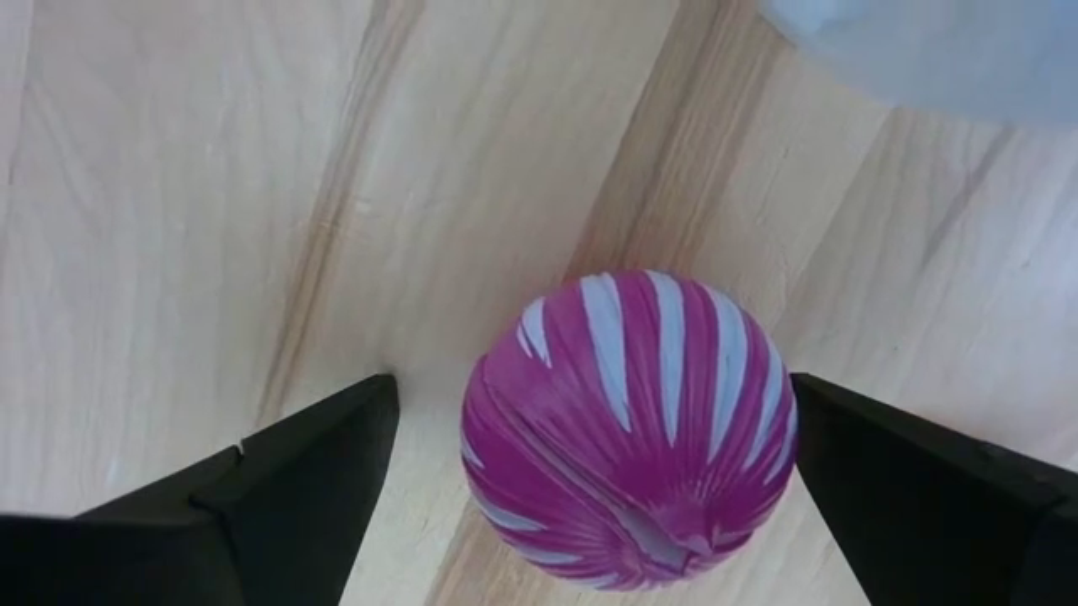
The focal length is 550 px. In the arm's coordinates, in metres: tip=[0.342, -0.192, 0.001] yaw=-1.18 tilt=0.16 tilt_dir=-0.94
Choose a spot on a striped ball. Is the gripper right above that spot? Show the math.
Striped ball: pixel (627, 428)
Going straight down, the gripper lands at: (593, 403)
Error right in the picture ≈ -0.002 m
Error up in the picture ≈ 0.013 m (as if seen from straight overhead; perspective puts the point's pixel below the landing spot)
Picture right, in the arm's axes = (cos(yaw), sin(yaw)) = (cos(-1.18), sin(-1.18)) = (0.381, -0.925)
Picture up, in the arm's axes = (-sin(yaw), cos(yaw)) = (0.925, 0.381)
Move = error right * picture right + error up * picture up = -0.002 * (0.381, -0.925) + 0.013 * (0.925, 0.381) = (0.011, 0.007) m
New position = tip + move = (0.342, -0.192) + (0.011, 0.007) = (0.353, -0.185) m
Distance to move = sqrt(0.011^2 + 0.007^2) = 0.013 m
Lined up (within 0.02 m)? 0.013 < 0.02, so yes
